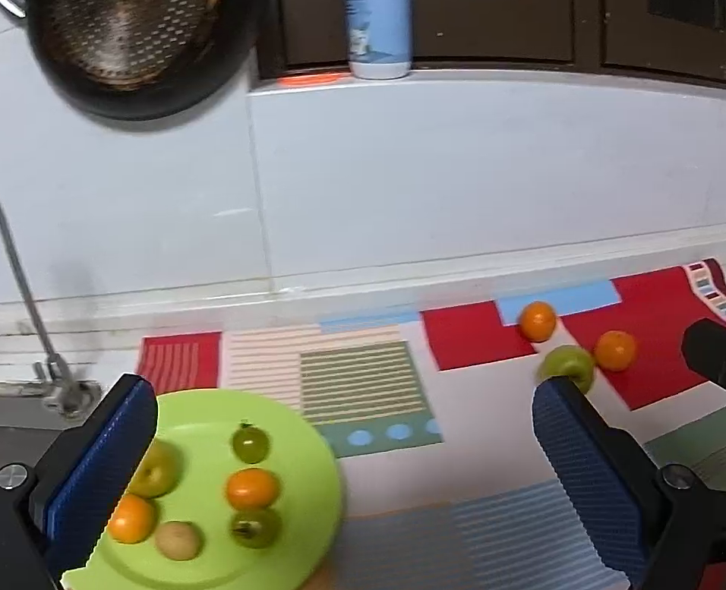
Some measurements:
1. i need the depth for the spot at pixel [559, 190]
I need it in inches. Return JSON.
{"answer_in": 18.6}
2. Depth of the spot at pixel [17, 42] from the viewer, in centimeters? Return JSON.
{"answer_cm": 30.3}
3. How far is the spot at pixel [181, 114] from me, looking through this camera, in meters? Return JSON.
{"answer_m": 0.375}
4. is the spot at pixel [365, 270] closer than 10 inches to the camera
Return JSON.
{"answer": false}
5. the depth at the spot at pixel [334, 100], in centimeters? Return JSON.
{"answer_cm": 39.1}
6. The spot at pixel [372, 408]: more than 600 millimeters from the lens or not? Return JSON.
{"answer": false}
